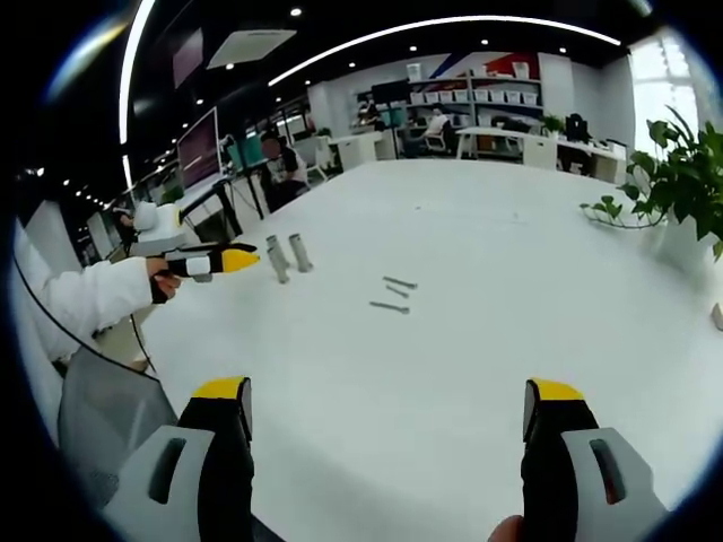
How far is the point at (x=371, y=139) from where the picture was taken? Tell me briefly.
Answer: About 131.3 inches from the camera.
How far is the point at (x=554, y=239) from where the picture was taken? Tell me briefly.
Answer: About 13.5 inches from the camera.
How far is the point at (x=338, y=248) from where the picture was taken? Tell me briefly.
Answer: About 17.1 inches from the camera.
